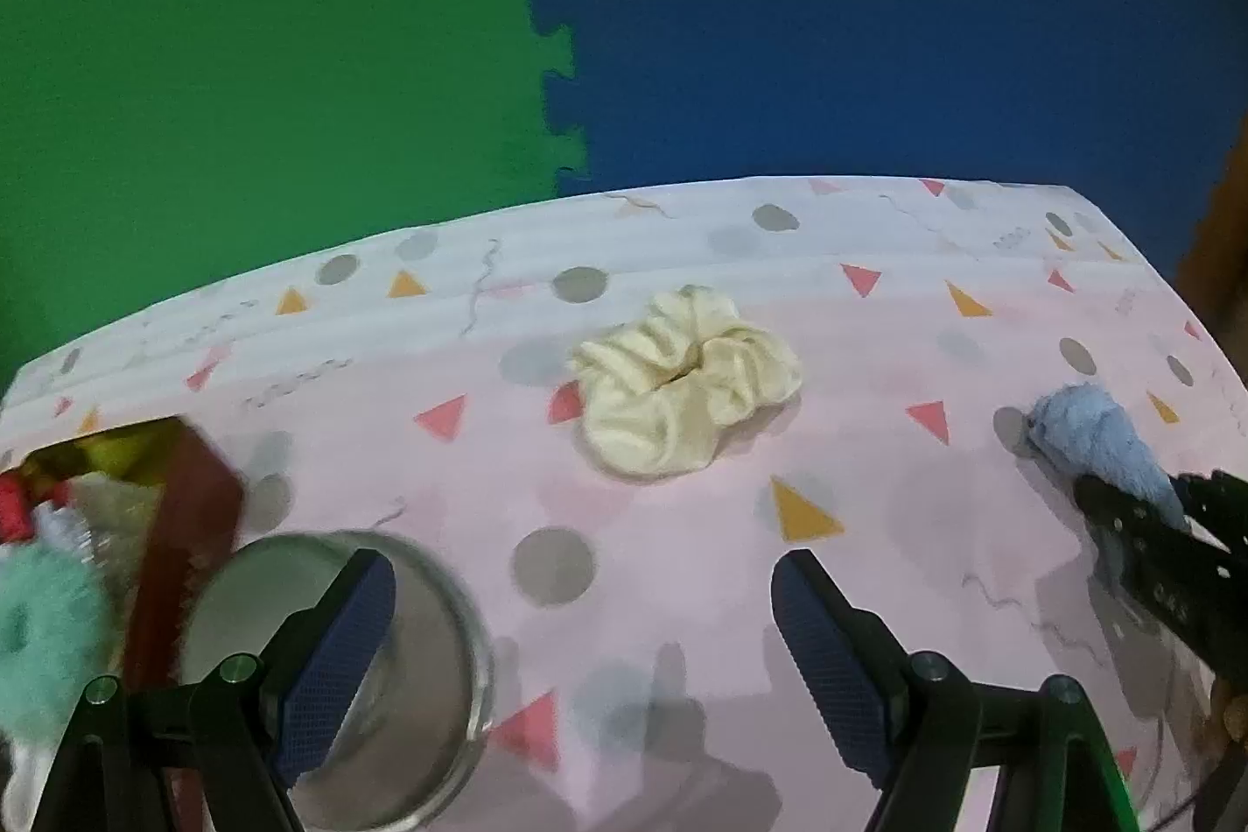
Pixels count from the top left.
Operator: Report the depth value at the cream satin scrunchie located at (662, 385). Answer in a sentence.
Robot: Looking through the camera, the cream satin scrunchie located at (662, 385) is about 8.6in away.
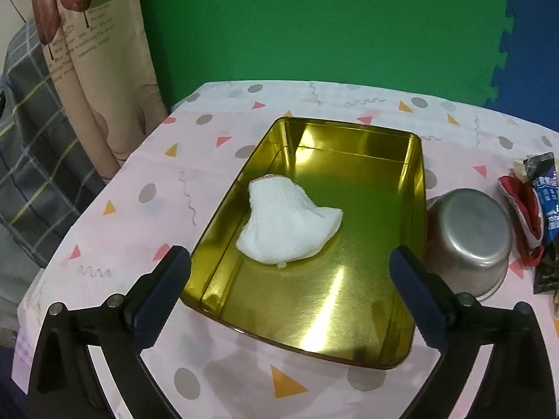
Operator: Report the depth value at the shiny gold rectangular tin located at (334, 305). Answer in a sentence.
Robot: Looking through the camera, the shiny gold rectangular tin located at (334, 305) is about 7.4in away.
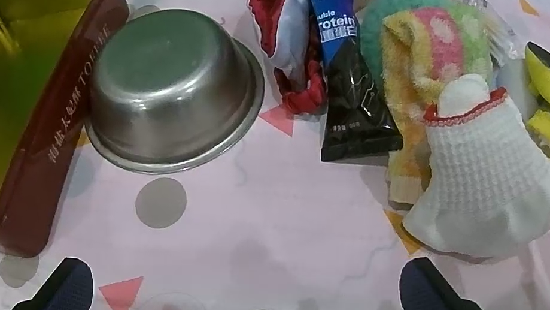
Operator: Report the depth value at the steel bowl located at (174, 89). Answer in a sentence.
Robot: Looking through the camera, the steel bowl located at (174, 89) is about 8.1in away.
